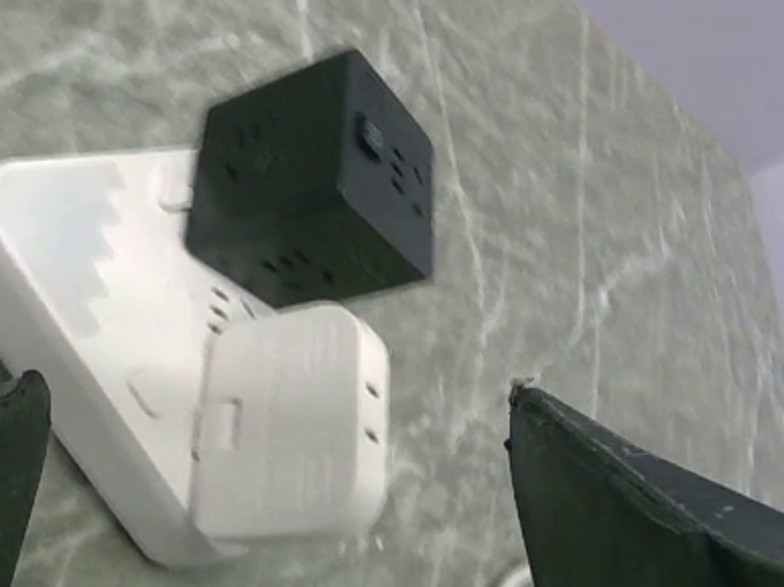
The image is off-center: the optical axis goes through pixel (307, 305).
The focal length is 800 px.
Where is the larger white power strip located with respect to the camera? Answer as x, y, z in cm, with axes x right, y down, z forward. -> (-6.7, -0.4, 20.7)
